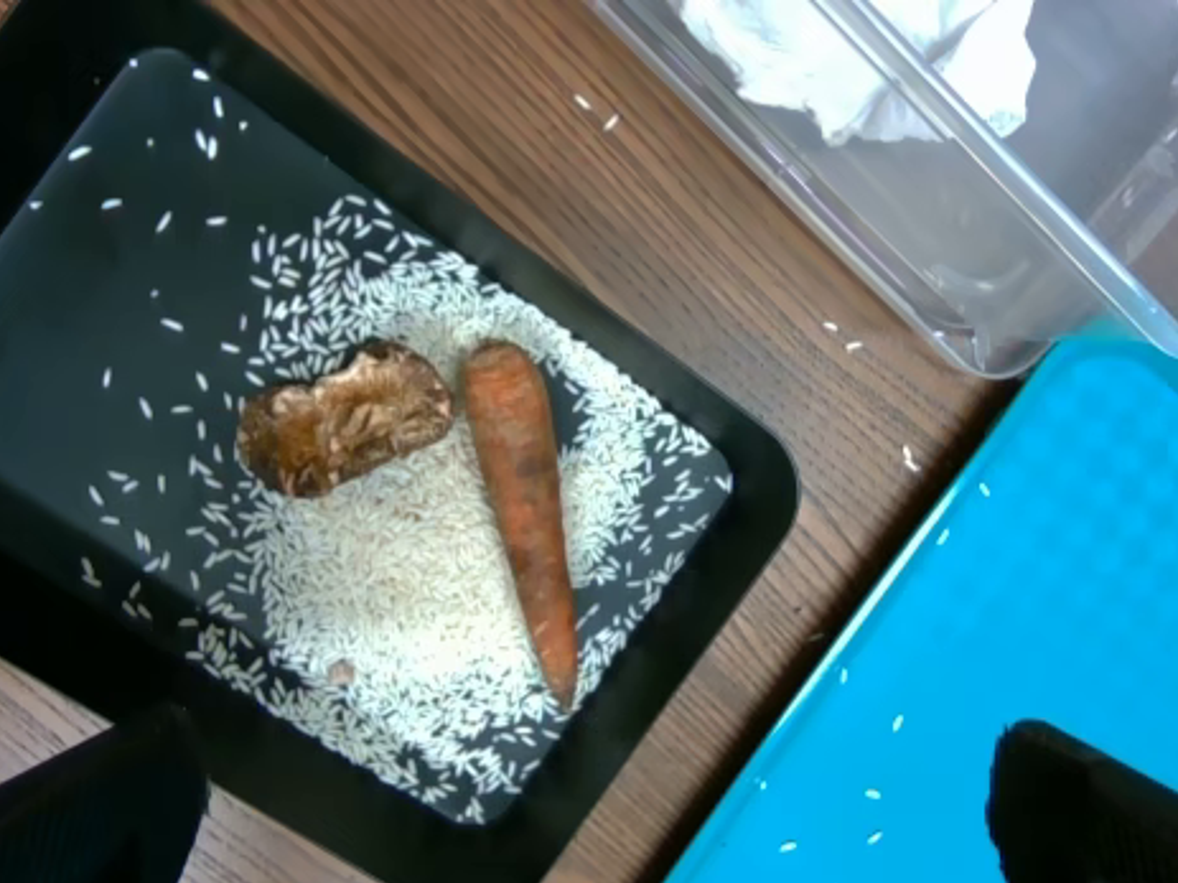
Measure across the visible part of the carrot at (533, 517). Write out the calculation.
Real size ~ 12.1 cm
Endpoints: (493, 341), (574, 694)
Size in the image = sqrt((574 - 493)**2 + (694 - 341)**2) = 362 px
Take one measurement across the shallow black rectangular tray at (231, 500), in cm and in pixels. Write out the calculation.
Real size ~ 19.1 cm
Endpoints: (86, 703), (453, 193)
Size in the image = sqrt((453 - 86)**2 + (703 - 193)**2) = 628 px
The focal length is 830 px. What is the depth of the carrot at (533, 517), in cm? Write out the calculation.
Depth = focal length * real size / size in the image = 830 * 12.1 / 362 = 27.7 cm
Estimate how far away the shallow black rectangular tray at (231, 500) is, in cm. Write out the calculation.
Depth = focal length * real size / size in the image = 830 * 19.1 / 628 = 25.2 cm
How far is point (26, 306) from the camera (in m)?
0.26
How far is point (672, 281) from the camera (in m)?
0.30
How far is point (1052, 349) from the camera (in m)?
0.30
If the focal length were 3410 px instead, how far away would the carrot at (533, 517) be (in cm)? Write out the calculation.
Depth = focal length * real size / size in the image = 3410 * 12.1 / 362 = 114.0 cm
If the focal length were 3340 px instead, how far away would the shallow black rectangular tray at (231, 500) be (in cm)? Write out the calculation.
Depth = focal length * real size / size in the image = 3340 * 19.1 / 628 = 101.6 cm
